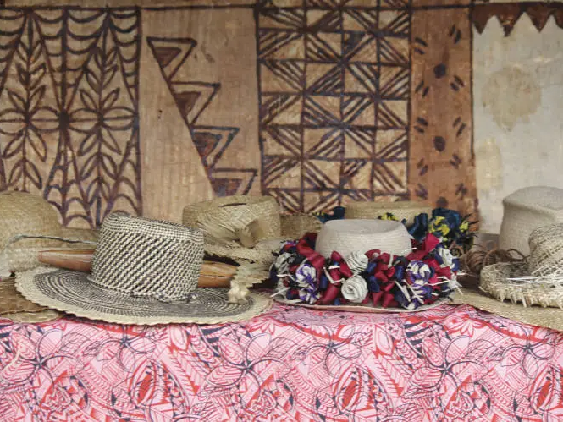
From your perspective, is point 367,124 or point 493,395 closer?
point 493,395

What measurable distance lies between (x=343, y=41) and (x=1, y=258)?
2.62m

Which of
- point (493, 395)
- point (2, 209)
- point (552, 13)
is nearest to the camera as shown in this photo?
point (493, 395)

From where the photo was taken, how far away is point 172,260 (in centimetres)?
157

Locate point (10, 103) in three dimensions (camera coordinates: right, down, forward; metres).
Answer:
(-1.56, -0.62, 3.80)

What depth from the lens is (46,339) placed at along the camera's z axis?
4.56 feet

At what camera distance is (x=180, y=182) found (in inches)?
151

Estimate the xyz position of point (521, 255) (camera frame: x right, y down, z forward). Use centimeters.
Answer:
(72, 14, 202)

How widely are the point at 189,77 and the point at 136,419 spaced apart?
2.71m

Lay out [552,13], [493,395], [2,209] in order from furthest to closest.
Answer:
[552,13] > [2,209] > [493,395]

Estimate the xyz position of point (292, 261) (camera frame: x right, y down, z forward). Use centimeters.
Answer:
(3, 12, 163)

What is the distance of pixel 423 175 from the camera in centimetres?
389

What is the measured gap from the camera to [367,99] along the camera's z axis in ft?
12.7

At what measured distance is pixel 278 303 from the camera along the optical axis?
1.64 m

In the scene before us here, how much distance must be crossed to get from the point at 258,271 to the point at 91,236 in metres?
0.76

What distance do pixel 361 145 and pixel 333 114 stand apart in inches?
9.7

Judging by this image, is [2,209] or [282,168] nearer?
[2,209]

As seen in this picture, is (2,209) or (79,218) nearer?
(2,209)

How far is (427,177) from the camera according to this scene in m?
3.88

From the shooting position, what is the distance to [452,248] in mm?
2039

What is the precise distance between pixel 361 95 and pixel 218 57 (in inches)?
33.9

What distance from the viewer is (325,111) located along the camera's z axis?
3.87 m

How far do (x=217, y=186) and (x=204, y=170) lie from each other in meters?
0.12
